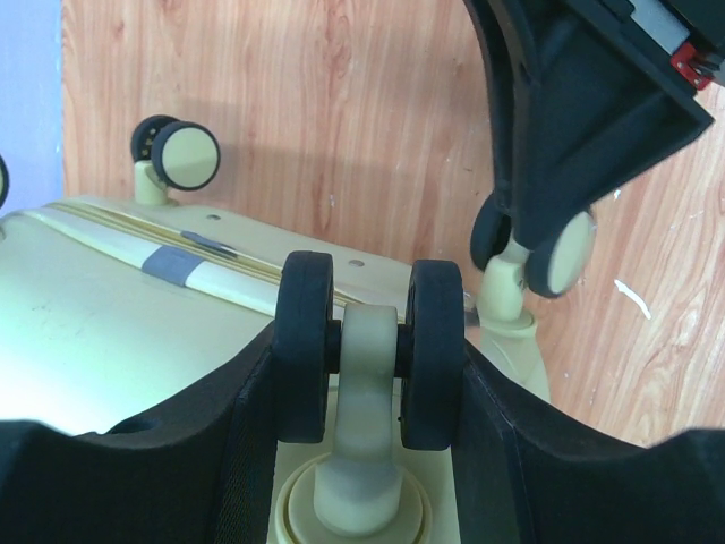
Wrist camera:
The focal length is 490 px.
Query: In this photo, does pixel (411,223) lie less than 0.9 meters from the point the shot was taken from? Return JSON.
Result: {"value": true}
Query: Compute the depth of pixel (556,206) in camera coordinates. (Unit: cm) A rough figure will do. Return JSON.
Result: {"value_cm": 19}
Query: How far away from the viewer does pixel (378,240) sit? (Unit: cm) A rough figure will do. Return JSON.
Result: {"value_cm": 40}
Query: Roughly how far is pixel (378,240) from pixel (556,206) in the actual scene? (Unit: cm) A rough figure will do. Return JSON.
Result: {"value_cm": 22}
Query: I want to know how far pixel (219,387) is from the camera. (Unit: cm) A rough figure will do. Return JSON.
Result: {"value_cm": 10}
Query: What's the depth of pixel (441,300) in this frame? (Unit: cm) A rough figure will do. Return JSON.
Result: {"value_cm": 12}
